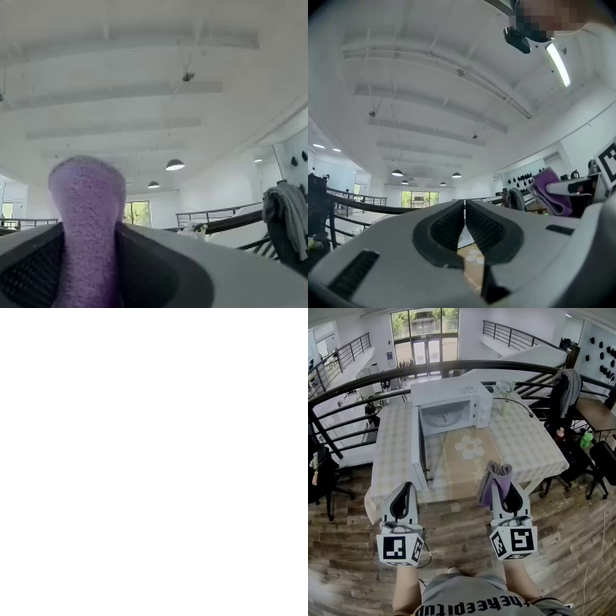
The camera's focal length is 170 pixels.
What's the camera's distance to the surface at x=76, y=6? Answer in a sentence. In this image, the depth of the surface at x=76, y=6 is roughly 1.75m.
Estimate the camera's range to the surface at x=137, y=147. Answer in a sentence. From the viewpoint of this photo, the surface at x=137, y=147 is 6.21m away.
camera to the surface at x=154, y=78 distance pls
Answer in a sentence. The picture puts the surface at x=154, y=78 at a depth of 3.66m.
